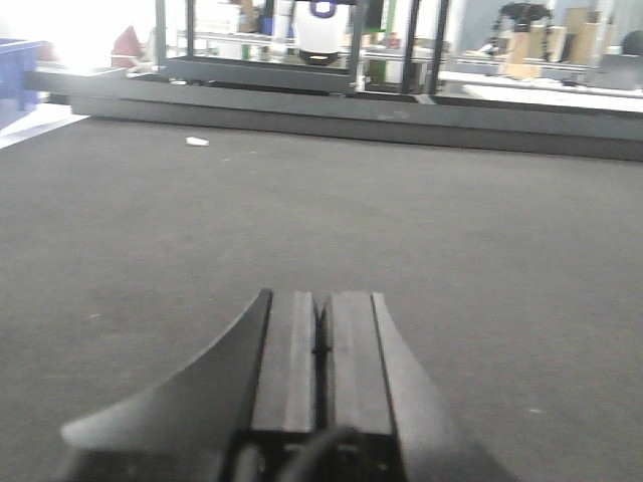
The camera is two hundred eighteen millimetres above the tabletop.
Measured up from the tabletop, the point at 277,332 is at one hundred fifty-nine millimetres.
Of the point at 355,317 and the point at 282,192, the point at 282,192 is lower.
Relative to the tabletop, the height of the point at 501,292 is zero millimetres.
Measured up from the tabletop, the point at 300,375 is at one hundred sixty millimetres.
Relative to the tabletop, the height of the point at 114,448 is one hundred sixty-eight millimetres.
